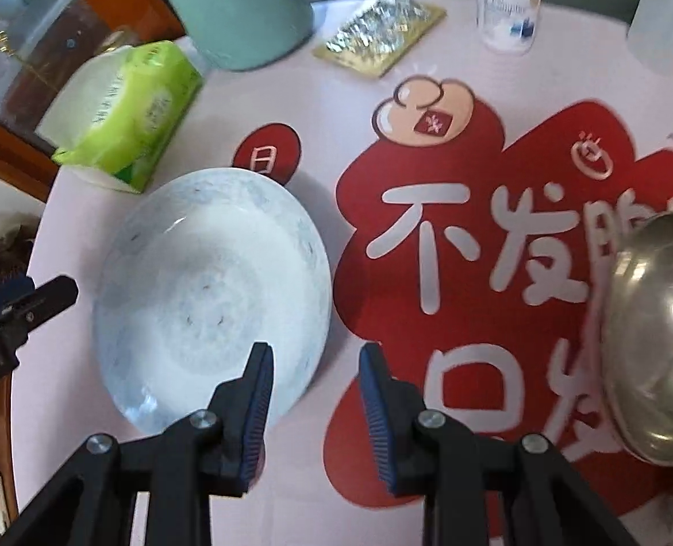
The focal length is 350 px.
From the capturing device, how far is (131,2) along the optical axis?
0.865 ft

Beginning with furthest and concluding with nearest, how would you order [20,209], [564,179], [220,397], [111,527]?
[20,209]
[564,179]
[220,397]
[111,527]

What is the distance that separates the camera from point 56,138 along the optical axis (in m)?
0.20

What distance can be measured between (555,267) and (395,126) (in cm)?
14.0

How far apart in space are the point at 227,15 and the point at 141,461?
0.951 ft

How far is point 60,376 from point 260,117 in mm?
298

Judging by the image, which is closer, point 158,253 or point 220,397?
point 220,397

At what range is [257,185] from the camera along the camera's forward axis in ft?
0.68

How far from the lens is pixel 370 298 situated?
0.20 m

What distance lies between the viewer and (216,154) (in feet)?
0.84

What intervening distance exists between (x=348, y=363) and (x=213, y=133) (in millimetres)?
210

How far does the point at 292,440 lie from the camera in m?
0.19

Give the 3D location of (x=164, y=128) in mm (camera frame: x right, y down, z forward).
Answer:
(-149, -125, 260)

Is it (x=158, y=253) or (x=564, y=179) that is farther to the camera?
(x=158, y=253)

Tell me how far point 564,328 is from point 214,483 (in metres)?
0.19

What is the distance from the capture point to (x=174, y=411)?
197 millimetres

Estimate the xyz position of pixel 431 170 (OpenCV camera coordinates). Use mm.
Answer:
(61, -65, 212)

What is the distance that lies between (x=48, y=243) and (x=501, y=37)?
1.578ft

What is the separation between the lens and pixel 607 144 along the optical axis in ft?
0.61

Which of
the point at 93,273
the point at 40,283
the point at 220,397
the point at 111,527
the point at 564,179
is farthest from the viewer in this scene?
the point at 40,283

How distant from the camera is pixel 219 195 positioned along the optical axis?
0.22 meters

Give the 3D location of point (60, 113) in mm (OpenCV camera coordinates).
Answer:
(-223, -129, 198)

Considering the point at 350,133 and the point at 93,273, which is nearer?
the point at 350,133
